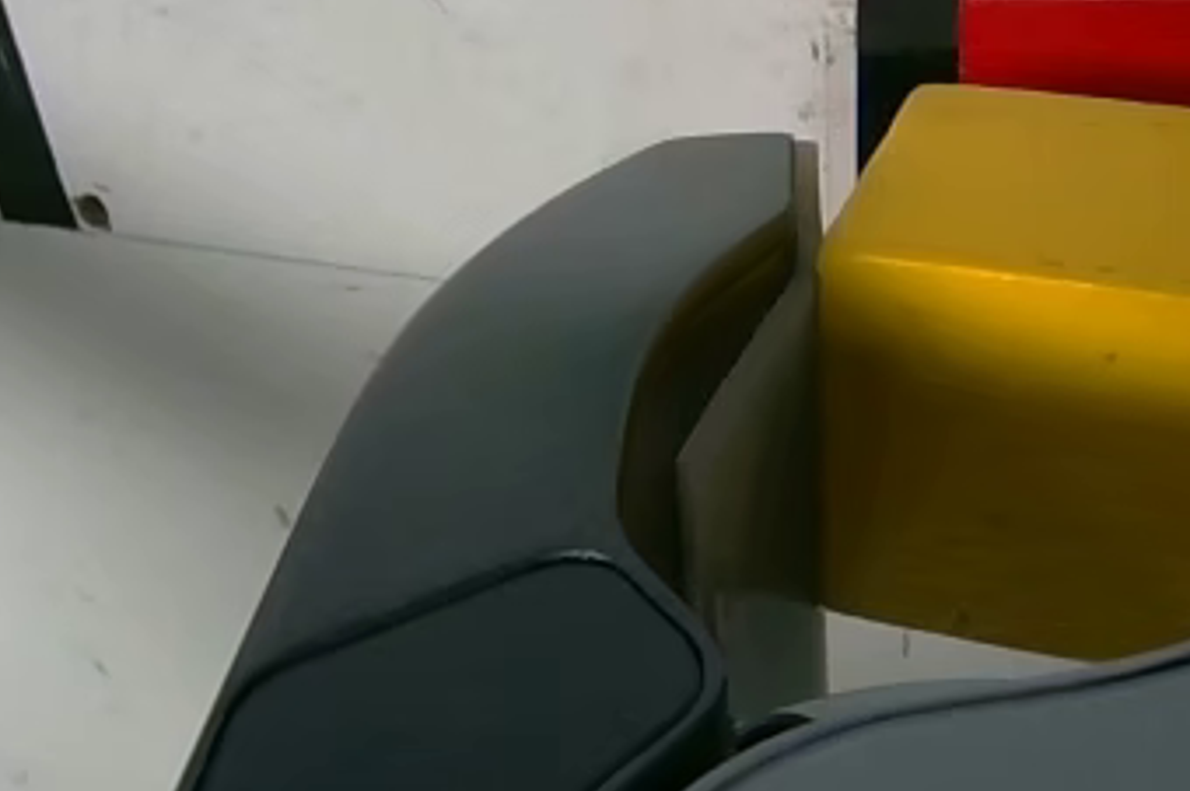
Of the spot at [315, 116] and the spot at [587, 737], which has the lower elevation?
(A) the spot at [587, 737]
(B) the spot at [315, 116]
(B)
